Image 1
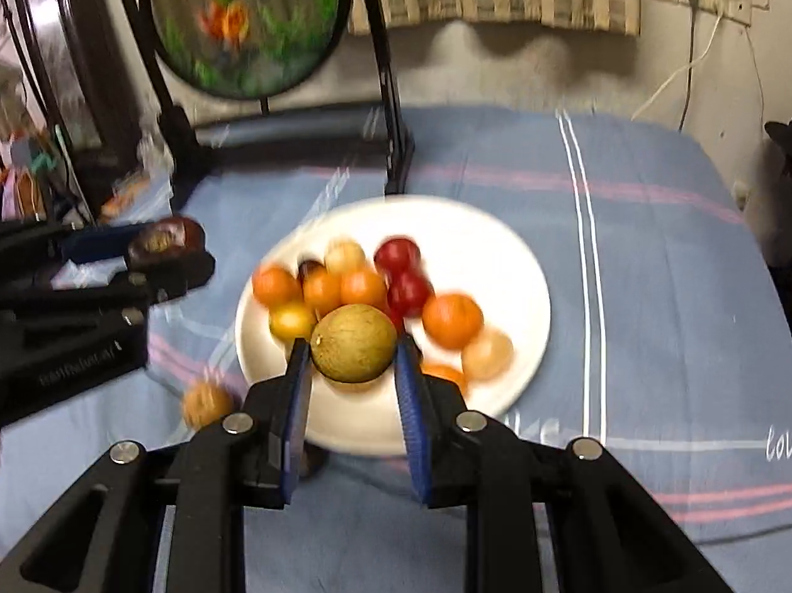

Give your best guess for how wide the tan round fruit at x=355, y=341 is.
2.7 centimetres
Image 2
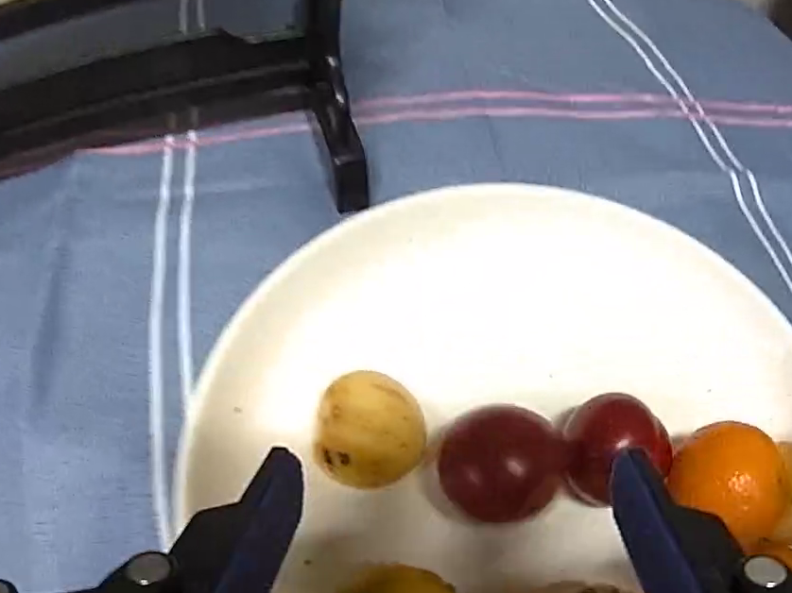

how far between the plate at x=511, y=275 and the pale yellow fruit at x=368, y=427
9.9 centimetres
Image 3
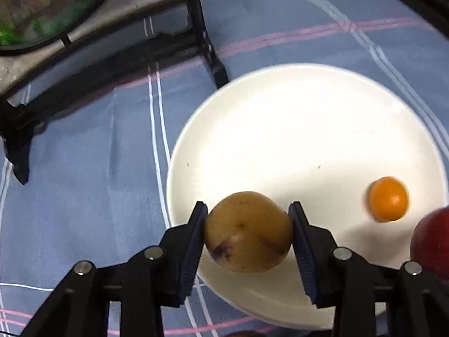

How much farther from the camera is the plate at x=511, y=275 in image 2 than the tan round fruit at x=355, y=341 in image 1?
13.6 centimetres
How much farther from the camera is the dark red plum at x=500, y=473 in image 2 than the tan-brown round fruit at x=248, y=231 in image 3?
7.3 centimetres
